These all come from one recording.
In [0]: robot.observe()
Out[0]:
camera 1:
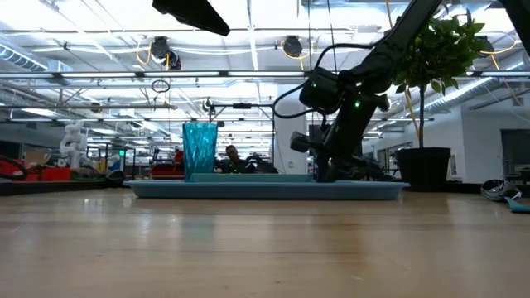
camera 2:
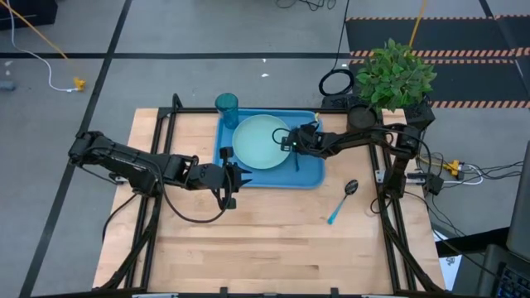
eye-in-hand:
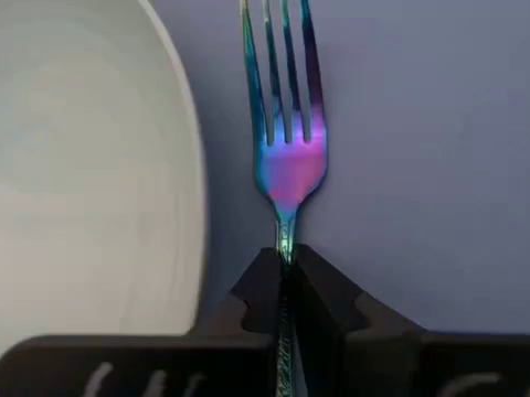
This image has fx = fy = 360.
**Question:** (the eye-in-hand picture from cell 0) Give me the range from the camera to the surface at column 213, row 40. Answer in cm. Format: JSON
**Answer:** {"value_cm": 13.6}

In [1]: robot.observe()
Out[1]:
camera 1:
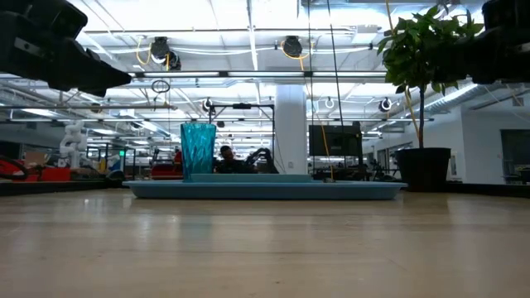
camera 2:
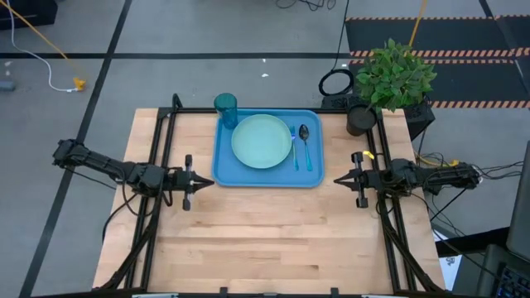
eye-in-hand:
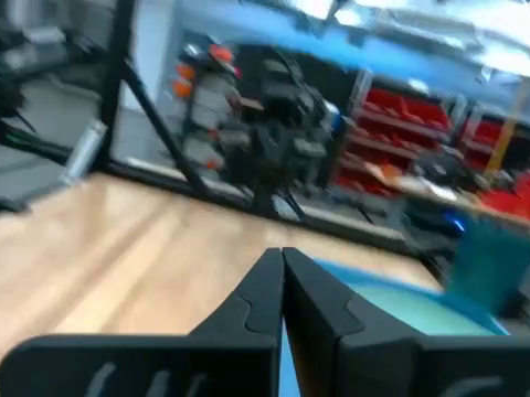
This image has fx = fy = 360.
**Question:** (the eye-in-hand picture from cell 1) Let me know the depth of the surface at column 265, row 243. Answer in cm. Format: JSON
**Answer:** {"value_cm": 63.1}

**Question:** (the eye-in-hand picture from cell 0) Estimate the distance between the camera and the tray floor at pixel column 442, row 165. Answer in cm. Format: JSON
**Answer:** {"value_cm": 10.6}

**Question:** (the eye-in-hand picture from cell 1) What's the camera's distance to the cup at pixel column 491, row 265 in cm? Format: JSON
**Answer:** {"value_cm": 48.8}

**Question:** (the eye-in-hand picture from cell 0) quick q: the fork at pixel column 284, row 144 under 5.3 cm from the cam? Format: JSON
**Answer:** {"value": false}

